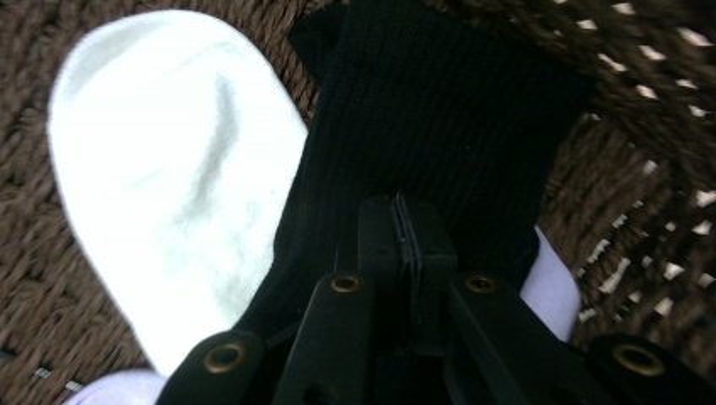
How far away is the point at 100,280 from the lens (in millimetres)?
127

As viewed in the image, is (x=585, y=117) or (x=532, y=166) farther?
(x=585, y=117)

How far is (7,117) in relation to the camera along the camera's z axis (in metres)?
0.113

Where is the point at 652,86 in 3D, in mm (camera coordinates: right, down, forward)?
(76, -30, 94)

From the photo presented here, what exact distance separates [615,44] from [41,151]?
167 millimetres

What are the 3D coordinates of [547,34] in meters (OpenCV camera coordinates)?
(0.048, -0.043, 0.093)

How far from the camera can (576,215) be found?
0.440ft

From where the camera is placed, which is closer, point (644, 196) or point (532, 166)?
point (532, 166)

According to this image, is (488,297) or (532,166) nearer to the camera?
(488,297)

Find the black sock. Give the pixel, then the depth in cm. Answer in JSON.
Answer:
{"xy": [438, 118], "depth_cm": 9.1}

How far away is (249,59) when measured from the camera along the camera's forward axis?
0.373 ft

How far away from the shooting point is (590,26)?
0.288ft

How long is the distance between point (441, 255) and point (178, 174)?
8.5 cm

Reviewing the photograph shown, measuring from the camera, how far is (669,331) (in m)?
0.108

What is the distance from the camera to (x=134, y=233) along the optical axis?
0.116m

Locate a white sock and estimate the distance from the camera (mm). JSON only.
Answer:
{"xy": [168, 169], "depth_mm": 114}

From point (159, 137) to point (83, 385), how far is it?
3.82 inches

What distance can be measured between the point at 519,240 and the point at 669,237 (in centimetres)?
6.7

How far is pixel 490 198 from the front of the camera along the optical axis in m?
0.094
